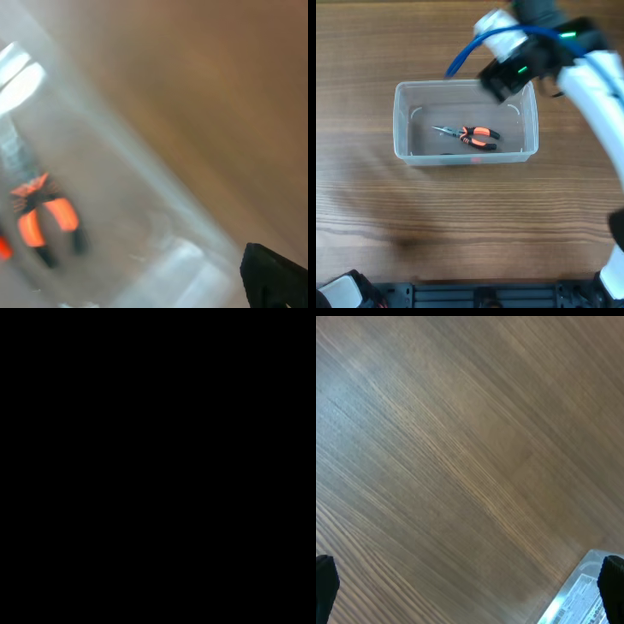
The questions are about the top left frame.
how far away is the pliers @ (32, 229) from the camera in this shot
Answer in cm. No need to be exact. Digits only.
30
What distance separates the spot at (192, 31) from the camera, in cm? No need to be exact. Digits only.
36
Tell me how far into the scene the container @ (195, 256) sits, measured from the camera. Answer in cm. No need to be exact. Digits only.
33
